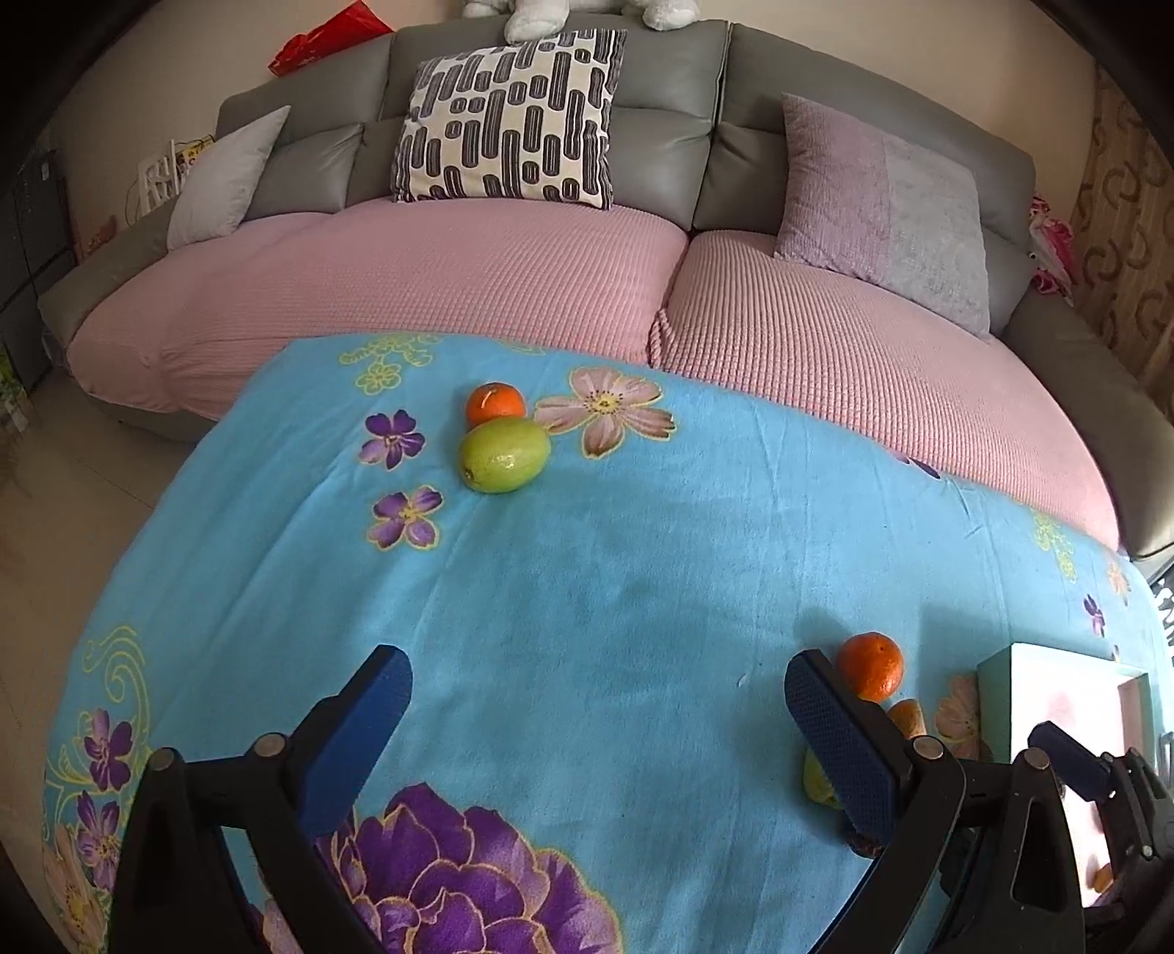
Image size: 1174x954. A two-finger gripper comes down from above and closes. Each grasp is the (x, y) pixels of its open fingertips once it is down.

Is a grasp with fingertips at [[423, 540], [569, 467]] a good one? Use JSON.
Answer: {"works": false, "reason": "slips"}

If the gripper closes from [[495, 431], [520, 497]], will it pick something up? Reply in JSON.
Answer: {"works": true}

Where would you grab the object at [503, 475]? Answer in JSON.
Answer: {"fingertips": [[439, 504], [569, 432]]}

